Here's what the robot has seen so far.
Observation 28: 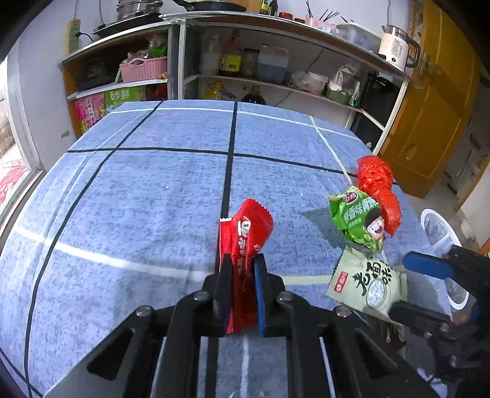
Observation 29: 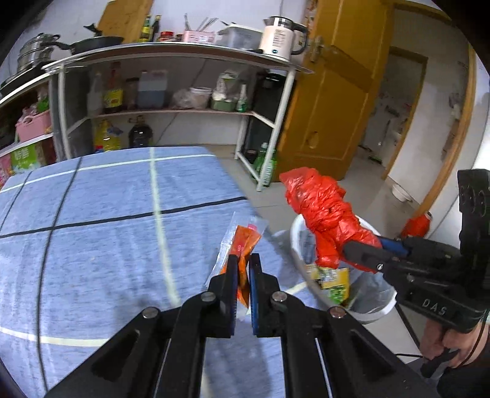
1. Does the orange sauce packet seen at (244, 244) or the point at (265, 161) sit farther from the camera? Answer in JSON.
{"estimate": "point at (265, 161)"}
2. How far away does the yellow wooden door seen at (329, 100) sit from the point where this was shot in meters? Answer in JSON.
{"estimate_m": 0.914}
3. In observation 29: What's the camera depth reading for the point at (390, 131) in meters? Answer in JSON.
{"estimate_m": 2.476}
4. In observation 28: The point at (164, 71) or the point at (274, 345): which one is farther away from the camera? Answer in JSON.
{"estimate": "point at (164, 71)"}
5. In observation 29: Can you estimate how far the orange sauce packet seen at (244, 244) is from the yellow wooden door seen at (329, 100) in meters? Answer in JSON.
{"estimate_m": 1.180}
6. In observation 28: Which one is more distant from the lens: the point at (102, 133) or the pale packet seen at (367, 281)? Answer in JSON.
{"estimate": "point at (102, 133)"}
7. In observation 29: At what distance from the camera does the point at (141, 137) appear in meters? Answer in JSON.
{"estimate_m": 0.879}
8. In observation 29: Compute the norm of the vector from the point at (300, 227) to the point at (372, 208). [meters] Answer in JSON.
{"estimate_m": 1.378}
